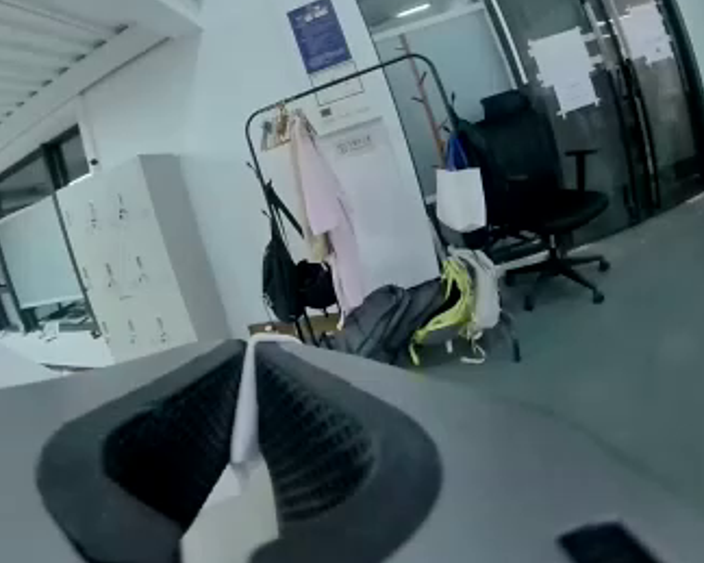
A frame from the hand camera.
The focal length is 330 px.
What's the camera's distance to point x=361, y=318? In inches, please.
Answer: 73.0 in
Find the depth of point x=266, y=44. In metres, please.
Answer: 1.701 m
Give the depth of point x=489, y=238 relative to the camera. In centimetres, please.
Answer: 172.2 cm
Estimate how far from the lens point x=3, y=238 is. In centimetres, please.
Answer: 281.6 cm
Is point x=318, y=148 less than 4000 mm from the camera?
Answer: yes
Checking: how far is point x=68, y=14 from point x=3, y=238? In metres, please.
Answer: 3.566 m
